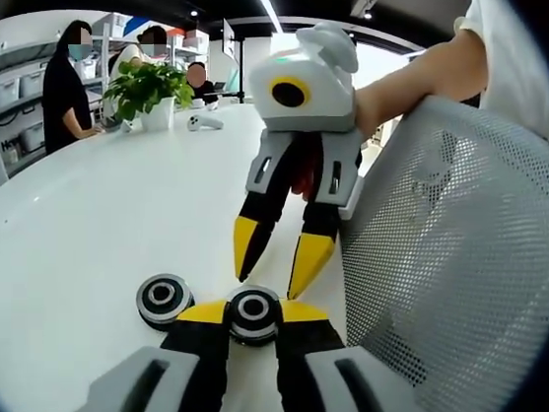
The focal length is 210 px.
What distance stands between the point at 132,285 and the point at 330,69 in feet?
0.738

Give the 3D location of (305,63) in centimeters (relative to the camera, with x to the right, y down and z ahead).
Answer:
(2.1, -8.9, 10.7)

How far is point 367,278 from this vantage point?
0.569 ft

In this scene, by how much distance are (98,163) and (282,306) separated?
0.558m

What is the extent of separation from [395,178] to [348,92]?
0.117m

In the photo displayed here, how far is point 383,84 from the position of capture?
0.183 m

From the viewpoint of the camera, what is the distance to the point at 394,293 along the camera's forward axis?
14.0 cm

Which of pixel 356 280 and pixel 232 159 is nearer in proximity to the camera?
pixel 356 280

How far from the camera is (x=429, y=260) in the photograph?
126 mm

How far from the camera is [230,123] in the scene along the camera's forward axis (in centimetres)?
76.1

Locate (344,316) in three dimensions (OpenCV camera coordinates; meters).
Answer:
(0.055, 0.084, 0.137)

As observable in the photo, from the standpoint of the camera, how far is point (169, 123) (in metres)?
0.697

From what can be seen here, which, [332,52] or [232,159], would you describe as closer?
[332,52]

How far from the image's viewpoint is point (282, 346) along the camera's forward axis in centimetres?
7.2

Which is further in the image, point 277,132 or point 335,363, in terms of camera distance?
point 277,132

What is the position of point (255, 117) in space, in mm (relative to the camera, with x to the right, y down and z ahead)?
(-85, -426, 940)

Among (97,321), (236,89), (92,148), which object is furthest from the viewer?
(236,89)

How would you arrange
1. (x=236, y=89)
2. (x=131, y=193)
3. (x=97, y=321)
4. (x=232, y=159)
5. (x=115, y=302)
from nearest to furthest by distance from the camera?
(x=97, y=321), (x=115, y=302), (x=131, y=193), (x=232, y=159), (x=236, y=89)

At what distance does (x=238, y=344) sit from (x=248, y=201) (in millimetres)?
109

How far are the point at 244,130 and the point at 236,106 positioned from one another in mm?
954

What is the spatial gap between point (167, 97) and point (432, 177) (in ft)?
2.648

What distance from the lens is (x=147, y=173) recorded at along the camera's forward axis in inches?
12.97

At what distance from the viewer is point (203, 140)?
53.1cm
